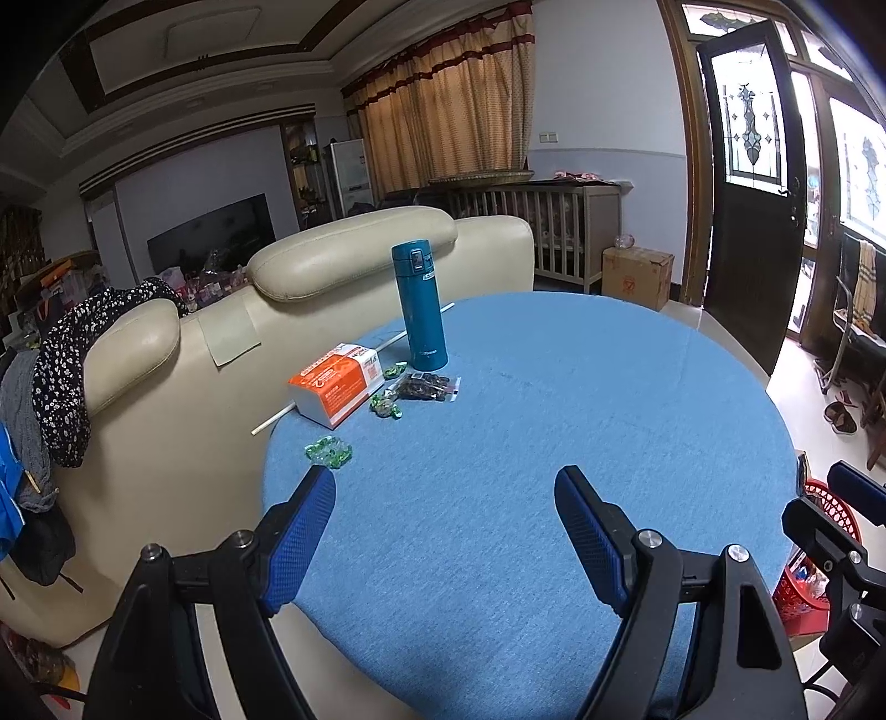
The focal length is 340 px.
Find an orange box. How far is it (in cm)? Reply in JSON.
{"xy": [333, 386], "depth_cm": 47.0}
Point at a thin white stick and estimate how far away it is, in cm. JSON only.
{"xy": [450, 306], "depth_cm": 81.9}
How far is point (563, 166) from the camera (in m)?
2.245
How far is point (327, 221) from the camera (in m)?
4.085
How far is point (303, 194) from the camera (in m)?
3.709
